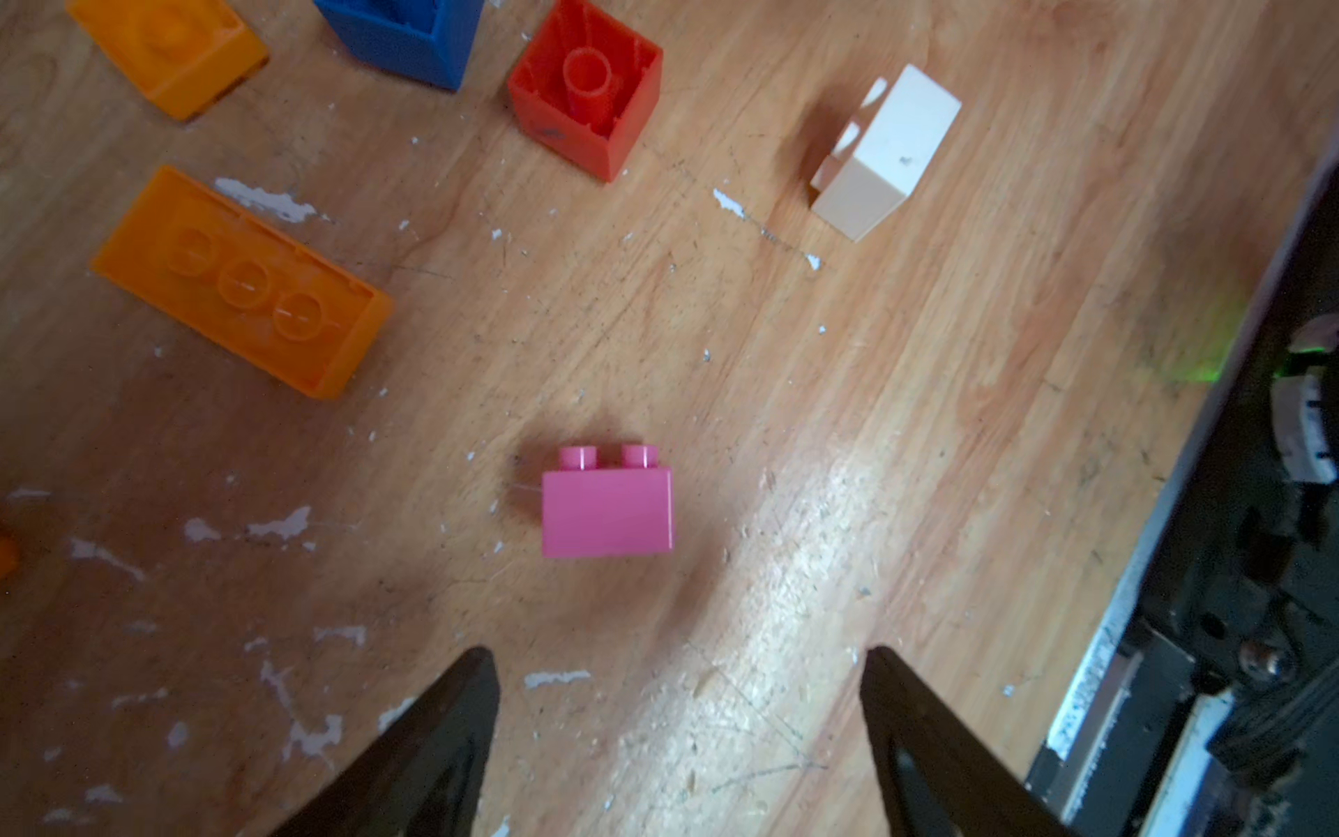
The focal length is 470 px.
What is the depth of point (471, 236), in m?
0.14
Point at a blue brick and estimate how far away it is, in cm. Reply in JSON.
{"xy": [406, 33], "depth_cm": 12.5}
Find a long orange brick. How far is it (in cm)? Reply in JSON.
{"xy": [242, 284], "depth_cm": 12.6}
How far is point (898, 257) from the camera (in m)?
0.16
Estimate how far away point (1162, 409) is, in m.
0.17
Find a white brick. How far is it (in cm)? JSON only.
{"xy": [883, 151], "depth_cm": 13.0}
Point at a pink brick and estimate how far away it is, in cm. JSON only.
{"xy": [608, 510], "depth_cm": 11.5}
